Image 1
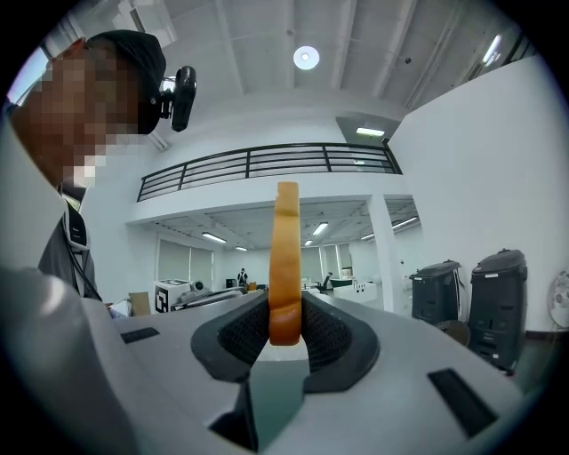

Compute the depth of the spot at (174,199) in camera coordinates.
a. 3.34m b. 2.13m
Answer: b. 2.13m
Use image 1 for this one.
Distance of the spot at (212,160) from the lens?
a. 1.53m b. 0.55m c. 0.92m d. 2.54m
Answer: d. 2.54m
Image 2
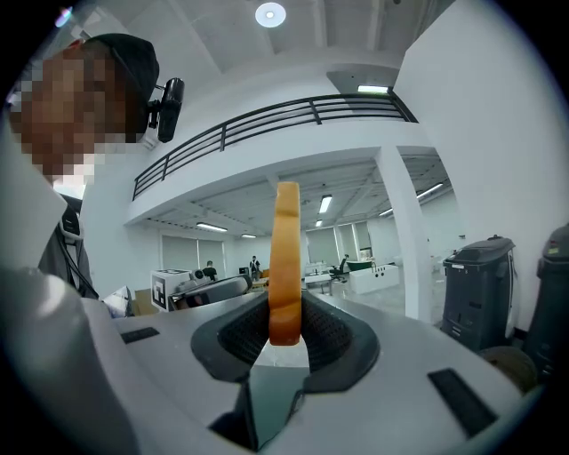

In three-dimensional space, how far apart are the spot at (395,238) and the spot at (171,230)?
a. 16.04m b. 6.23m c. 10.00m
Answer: c. 10.00m
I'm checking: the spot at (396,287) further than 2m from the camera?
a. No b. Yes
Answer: b. Yes
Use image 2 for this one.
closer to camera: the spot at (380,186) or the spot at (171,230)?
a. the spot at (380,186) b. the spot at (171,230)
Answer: a. the spot at (380,186)
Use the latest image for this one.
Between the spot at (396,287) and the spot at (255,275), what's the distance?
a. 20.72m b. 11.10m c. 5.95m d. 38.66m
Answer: c. 5.95m
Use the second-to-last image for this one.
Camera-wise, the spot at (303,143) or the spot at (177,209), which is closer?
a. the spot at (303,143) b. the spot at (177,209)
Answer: b. the spot at (177,209)
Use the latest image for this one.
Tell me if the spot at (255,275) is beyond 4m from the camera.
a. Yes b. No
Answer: a. Yes
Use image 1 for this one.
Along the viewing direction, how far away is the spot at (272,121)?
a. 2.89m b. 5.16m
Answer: a. 2.89m
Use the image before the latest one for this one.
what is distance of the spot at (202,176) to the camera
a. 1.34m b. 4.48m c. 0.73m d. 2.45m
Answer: d. 2.45m
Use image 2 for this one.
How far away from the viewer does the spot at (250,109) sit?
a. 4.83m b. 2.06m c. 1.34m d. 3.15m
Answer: b. 2.06m
